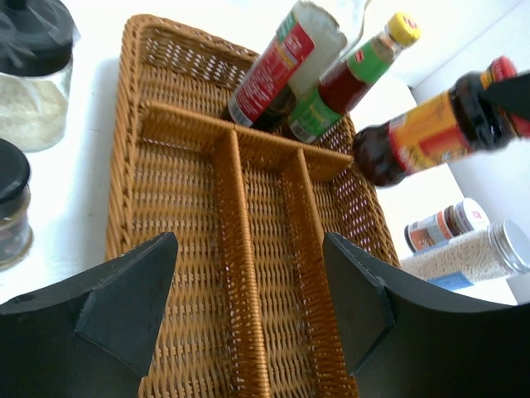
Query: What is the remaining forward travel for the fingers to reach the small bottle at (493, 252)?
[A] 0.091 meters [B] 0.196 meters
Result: [A] 0.091 meters
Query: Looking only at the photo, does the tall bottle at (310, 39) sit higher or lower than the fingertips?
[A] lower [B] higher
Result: [B] higher
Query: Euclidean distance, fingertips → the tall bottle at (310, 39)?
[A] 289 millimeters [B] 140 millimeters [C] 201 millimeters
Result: [C] 201 millimeters
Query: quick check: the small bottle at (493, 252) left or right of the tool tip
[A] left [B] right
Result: [B] right
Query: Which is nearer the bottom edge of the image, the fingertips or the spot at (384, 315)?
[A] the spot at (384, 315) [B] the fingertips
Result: [A] the spot at (384, 315)
